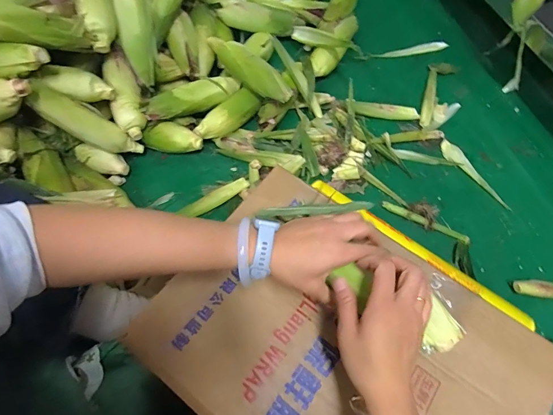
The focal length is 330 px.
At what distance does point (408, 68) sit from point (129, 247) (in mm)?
844

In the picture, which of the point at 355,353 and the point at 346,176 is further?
the point at 346,176

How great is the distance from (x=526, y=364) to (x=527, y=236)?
0.379 m

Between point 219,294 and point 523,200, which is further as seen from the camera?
point 523,200

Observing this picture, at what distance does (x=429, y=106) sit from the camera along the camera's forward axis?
77.3 cm

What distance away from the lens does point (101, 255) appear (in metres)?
0.295

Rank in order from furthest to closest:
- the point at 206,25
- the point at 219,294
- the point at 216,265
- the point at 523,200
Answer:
1. the point at 206,25
2. the point at 523,200
3. the point at 219,294
4. the point at 216,265

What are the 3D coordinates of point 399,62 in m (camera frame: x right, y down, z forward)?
(0.330, -0.387, 0.860)

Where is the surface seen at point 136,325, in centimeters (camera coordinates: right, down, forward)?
(-16.3, 13.8, 39.8)

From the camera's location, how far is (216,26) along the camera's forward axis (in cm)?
83.6

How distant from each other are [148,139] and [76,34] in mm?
216

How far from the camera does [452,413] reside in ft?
1.129

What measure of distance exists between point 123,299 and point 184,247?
26.1 centimetres

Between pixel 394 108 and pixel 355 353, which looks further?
pixel 394 108

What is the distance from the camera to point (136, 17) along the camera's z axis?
66.3 centimetres

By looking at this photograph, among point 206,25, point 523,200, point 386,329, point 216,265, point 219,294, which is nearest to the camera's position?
point 386,329

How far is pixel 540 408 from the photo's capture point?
1.118ft

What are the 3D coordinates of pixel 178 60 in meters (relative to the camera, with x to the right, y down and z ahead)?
(-0.210, -0.317, 0.727)

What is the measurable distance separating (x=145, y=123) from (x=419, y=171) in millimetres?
593

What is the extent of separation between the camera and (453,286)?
1.305 ft

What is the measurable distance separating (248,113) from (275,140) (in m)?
0.089

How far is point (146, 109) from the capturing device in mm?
686

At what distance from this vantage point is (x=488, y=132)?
714 millimetres
